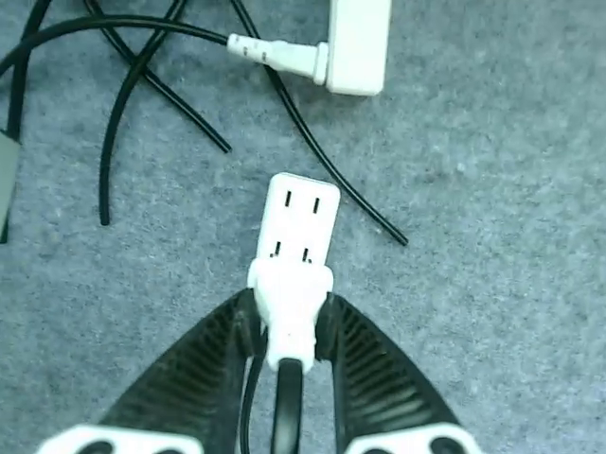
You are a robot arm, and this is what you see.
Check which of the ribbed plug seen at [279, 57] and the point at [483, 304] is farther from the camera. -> the point at [483, 304]
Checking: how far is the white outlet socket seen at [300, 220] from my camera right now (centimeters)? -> Roughly 17.2 cm.
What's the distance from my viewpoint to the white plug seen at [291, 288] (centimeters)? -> 12.4 cm, roughly.
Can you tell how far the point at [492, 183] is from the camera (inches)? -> About 7.4 in from the camera.
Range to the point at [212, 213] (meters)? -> I'd estimate 0.198 m.
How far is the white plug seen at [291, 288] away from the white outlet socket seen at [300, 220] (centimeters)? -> It comes to 5.2 cm.
